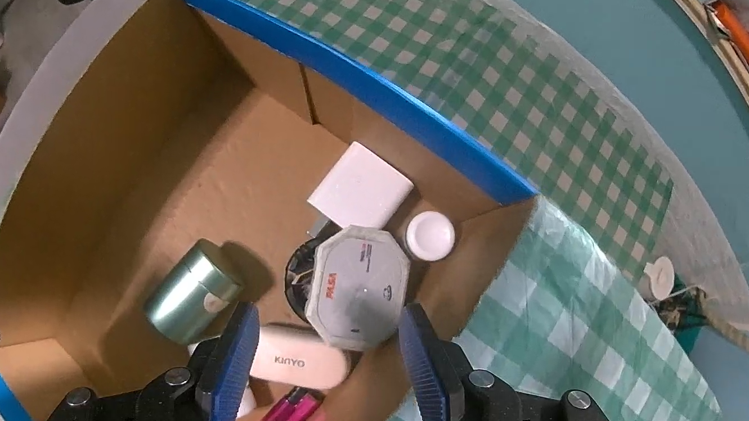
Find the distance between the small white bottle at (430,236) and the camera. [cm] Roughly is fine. about 18 centimeters
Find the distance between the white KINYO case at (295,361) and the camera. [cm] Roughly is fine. about 20 centimeters
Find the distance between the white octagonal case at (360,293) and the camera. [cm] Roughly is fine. about 18 centimeters
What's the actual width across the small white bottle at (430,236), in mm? about 28 millimeters
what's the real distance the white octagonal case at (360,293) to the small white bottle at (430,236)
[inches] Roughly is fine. about 2 inches
